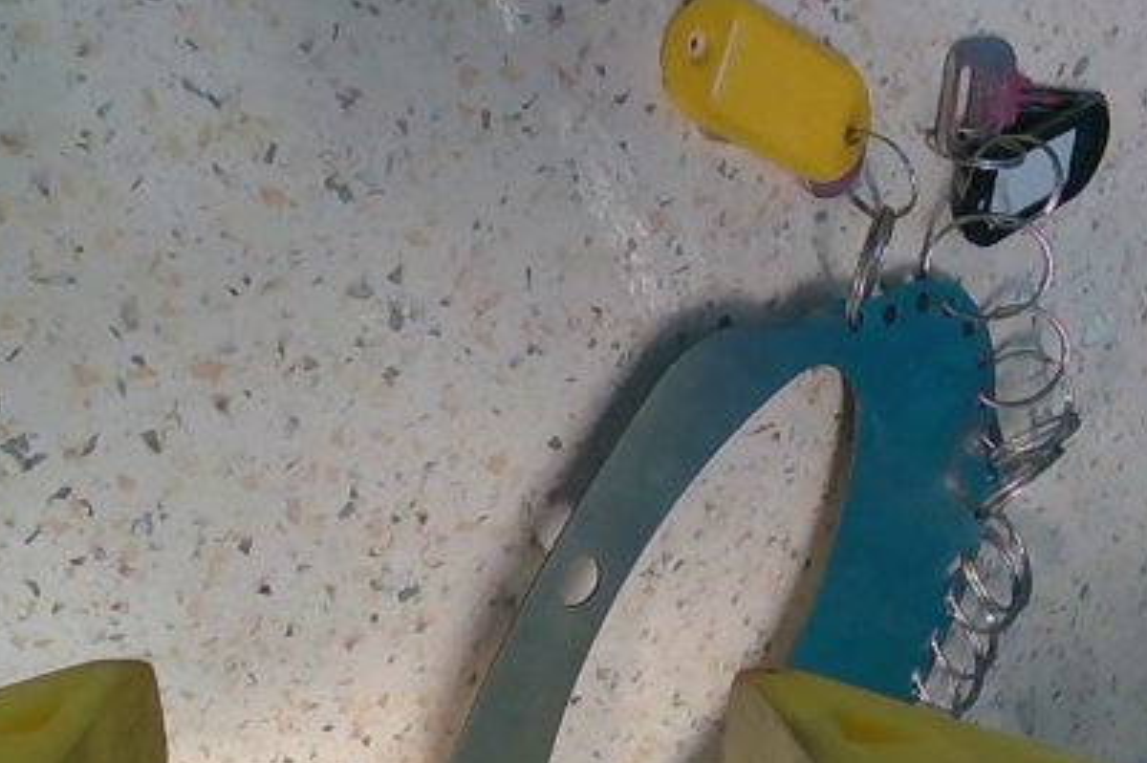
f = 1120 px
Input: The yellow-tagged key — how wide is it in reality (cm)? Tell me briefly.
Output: Somewhere near 2.1cm.
